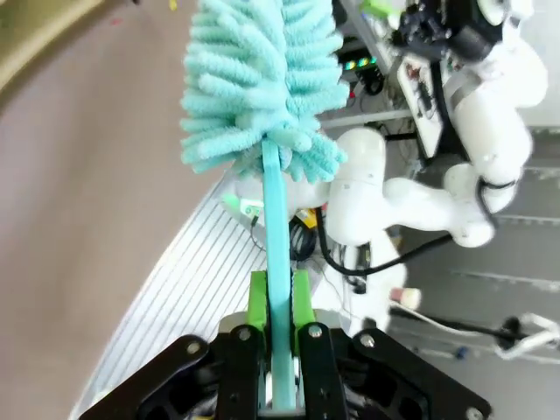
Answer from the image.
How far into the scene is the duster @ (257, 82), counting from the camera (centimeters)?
13.3 cm.
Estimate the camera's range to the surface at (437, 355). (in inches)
85.4 in.
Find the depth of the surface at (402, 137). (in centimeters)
258.5 cm.
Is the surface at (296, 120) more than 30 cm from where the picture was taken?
No.
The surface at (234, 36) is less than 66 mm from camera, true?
No.
